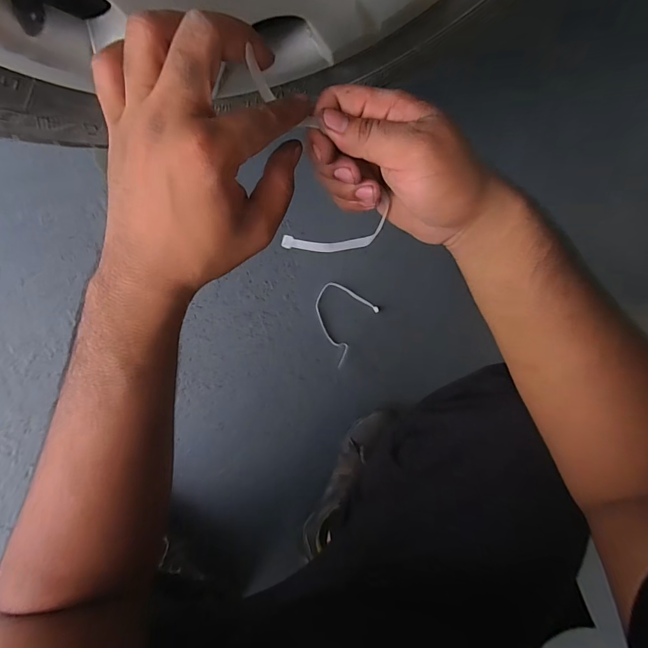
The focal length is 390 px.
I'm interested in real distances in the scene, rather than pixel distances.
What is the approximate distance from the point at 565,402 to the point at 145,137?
0.975ft

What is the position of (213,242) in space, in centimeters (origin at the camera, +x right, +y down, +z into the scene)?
(-5.9, -4.3, 20.0)

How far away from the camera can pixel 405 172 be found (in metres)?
0.222

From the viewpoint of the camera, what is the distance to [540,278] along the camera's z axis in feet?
0.814

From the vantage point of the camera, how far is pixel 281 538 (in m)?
0.681

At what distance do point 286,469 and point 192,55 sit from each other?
65.1 centimetres

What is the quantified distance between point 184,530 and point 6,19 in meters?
0.654

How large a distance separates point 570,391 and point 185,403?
553mm

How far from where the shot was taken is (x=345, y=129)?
224mm

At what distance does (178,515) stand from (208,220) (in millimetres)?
589

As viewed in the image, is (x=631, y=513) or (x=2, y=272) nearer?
(x=631, y=513)

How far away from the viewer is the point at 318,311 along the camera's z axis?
0.702 m

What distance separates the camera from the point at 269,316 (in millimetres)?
676

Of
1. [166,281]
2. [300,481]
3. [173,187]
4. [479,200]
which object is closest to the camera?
[173,187]

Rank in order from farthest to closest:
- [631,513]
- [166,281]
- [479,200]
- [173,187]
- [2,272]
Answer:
[2,272] → [631,513] → [479,200] → [166,281] → [173,187]

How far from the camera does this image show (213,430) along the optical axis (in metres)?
0.655

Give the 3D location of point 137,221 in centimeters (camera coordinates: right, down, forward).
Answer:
(-9.6, -5.3, 19.3)

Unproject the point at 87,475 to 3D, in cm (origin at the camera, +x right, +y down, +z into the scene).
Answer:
(-14.0, 8.9, 22.4)

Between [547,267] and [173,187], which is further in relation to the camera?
[547,267]

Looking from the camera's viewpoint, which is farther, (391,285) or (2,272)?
(391,285)

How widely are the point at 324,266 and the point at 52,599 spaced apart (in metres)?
0.565

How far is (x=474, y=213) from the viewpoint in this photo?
236mm

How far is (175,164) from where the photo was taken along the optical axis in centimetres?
17.8
